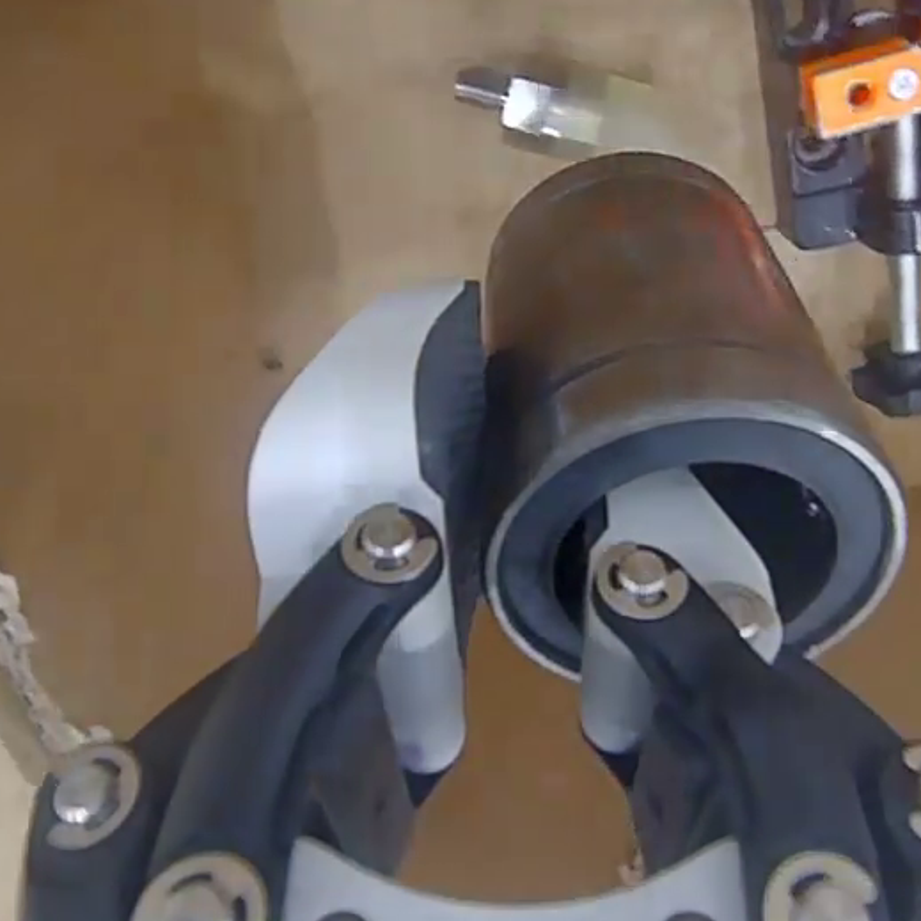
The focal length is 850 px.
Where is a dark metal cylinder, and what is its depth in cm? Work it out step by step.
Location: (646, 332)
Opposite edges: (490, 423), (846, 389)
Size in pixels = sqrt((846 - 490)^2 + (423 - 389)^2) = 358 px
Actual size: about 4.6 cm
Distance from the camera = focal length * actual size / size in pixels = 850 * 4.6 / 358 = 10.9 cm
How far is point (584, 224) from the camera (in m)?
0.134
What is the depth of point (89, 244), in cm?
16.0
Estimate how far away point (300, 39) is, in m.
0.230
